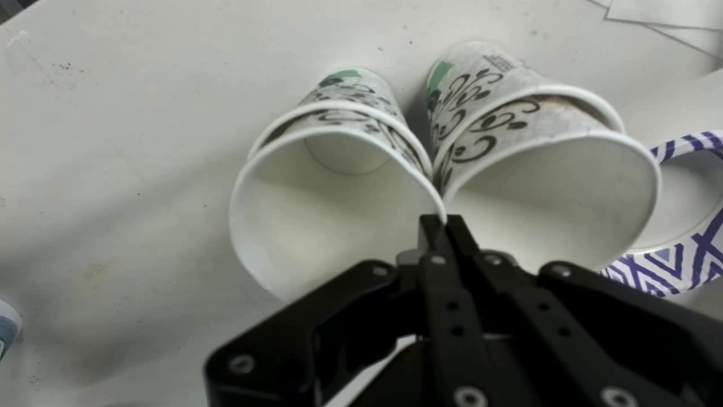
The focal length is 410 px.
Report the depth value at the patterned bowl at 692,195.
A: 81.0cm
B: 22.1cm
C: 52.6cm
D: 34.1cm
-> D: 34.1cm
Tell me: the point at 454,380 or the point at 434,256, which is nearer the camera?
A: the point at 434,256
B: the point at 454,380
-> B: the point at 454,380
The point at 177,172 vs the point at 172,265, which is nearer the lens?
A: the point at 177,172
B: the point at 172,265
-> A: the point at 177,172
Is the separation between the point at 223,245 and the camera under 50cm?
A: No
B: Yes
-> B: Yes
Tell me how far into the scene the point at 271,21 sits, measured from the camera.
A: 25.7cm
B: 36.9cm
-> A: 25.7cm
